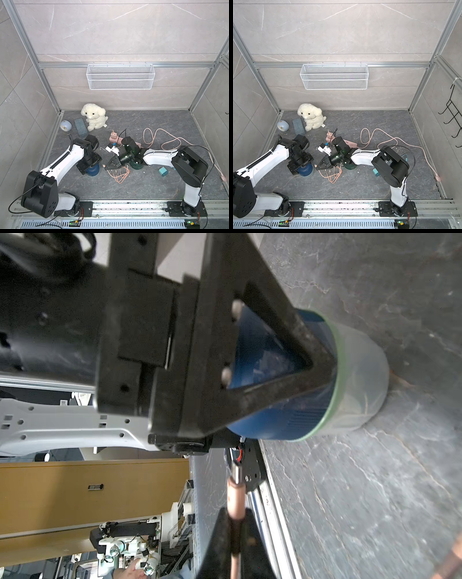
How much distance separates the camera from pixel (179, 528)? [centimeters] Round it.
81 cm
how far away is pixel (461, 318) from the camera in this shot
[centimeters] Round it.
10 cm
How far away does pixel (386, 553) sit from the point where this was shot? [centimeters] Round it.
13 cm
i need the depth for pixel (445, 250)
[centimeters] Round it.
11 cm
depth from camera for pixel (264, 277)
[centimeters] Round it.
7 cm
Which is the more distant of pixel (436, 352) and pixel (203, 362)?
Pixel (436, 352)
